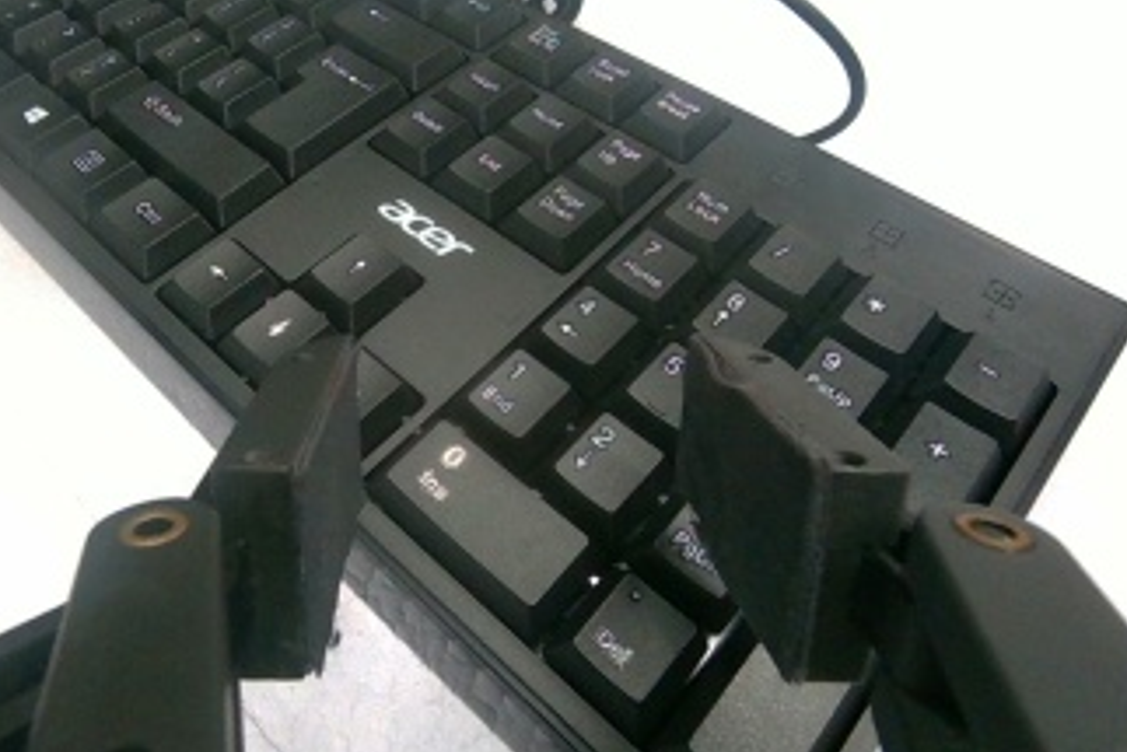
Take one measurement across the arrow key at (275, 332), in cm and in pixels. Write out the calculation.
Physical span: about 1.7 cm
Edges: (239, 363), (309, 305)
Span in pixels = sqrt((309 - 239)^2 + (363 - 305)^2) = 91 px
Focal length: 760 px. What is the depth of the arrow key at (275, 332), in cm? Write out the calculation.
Depth = focal length * physical span / span in pixels = 760 * 1.7 / 91 = 14.2 cm
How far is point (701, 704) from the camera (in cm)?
10.2
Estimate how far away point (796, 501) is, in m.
0.071
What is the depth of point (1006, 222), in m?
0.177
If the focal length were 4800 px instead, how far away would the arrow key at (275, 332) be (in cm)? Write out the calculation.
Depth = focal length * physical span / span in pixels = 4800 * 1.7 / 91 = 89.7 cm
